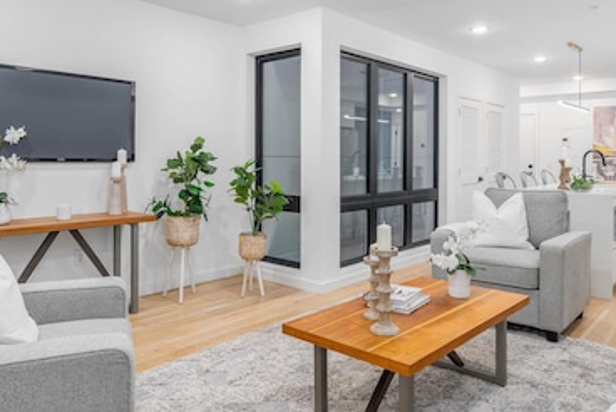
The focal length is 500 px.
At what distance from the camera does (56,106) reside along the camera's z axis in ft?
11.9

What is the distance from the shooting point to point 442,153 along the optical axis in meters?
6.06

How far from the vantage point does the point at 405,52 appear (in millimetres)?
5257

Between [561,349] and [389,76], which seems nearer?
[561,349]

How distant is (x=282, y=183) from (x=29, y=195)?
7.03 feet

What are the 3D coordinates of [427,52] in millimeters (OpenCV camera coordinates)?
(1391, -1782, 5606)

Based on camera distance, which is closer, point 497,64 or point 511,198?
point 511,198

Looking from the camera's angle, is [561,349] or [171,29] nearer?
[561,349]

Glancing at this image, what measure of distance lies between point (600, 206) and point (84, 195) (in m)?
4.14

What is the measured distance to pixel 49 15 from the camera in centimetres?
357

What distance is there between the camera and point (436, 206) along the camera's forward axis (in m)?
6.13

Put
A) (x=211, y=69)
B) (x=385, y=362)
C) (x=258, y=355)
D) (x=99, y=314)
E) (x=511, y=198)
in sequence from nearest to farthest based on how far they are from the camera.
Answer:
(x=385, y=362) < (x=99, y=314) < (x=258, y=355) < (x=511, y=198) < (x=211, y=69)

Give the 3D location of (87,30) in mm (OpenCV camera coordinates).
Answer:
(-1704, -1363, 3782)

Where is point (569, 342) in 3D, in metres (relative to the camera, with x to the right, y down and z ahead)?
(1.62, 0.83, 3.15)

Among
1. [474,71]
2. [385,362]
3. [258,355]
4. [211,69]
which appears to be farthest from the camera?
[474,71]

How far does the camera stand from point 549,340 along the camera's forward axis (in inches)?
125

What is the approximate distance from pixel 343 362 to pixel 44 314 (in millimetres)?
1543

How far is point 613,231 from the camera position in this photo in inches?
161

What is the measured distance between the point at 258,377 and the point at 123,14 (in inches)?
119

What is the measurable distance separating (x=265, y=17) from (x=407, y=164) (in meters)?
2.27

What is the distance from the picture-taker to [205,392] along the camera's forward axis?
8.37ft

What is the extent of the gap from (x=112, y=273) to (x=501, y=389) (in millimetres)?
2880

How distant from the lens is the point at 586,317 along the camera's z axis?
3.66 m
